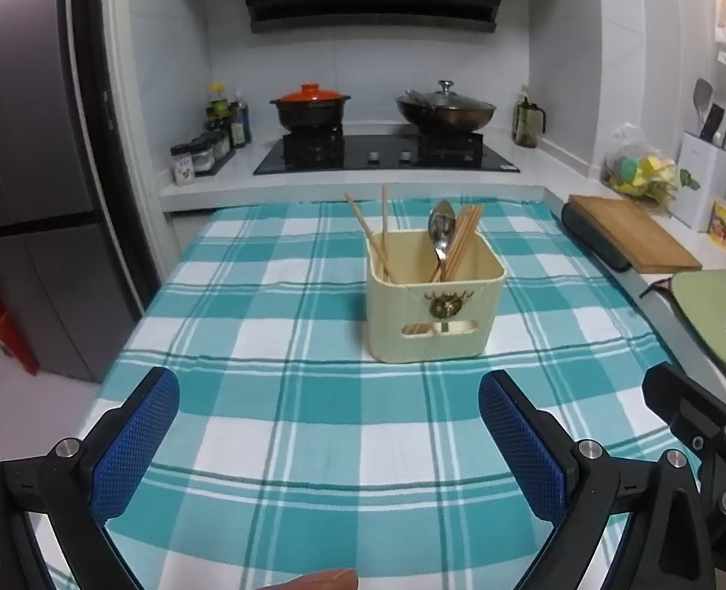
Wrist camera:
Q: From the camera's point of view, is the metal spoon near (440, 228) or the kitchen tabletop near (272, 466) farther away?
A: The metal spoon.
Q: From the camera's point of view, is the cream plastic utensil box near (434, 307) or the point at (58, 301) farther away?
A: The point at (58, 301).
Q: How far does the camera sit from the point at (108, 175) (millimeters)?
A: Approx. 687 millimeters.
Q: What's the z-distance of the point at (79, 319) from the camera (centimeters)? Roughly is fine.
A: Approx. 99 centimeters.
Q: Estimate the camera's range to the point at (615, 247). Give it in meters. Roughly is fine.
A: Approx. 0.57 meters.
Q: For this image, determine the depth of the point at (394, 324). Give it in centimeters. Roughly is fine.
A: Approx. 41 centimeters.
